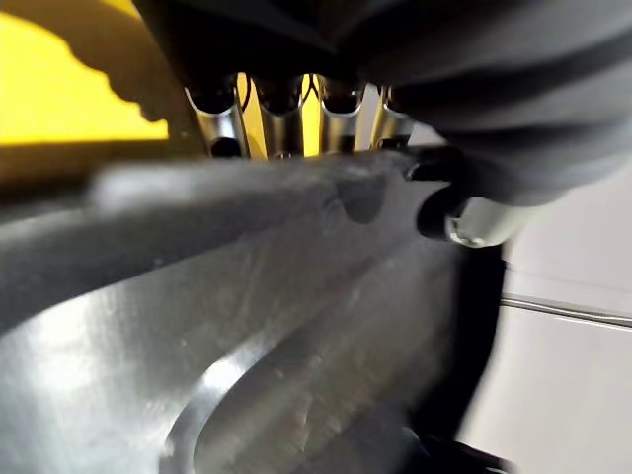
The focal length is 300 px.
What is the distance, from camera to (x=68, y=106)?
66 millimetres

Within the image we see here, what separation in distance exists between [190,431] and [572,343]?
2.573 feet

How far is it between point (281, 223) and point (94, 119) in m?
0.052

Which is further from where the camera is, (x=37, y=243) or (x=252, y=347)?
(x=252, y=347)

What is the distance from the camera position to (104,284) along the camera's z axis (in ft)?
0.226

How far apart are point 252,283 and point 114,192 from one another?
45 millimetres

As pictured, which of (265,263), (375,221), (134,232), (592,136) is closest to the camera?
(592,136)

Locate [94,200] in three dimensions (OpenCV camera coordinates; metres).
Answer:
(-0.050, -0.009, 0.064)

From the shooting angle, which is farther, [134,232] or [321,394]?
[321,394]

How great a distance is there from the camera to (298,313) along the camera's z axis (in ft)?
0.372

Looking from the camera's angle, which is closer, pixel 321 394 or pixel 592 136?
pixel 592 136

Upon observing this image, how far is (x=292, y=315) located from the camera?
0.112 meters

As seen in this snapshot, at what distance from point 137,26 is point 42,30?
19mm

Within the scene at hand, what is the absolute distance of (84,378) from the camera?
0.226 feet

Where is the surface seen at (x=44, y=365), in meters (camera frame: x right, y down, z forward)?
(-0.061, 0.027, 0.064)

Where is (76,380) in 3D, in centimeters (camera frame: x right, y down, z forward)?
(-5.7, 3.1, 6.8)

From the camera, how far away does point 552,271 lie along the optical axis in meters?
0.598

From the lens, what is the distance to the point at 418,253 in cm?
14.9

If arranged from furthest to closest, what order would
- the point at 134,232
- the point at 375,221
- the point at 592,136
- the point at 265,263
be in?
the point at 375,221 > the point at 265,263 > the point at 134,232 > the point at 592,136

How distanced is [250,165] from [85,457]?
0.077 metres

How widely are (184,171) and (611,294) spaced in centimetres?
80.4

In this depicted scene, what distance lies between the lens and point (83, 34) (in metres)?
0.063

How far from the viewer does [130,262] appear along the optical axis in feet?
0.229
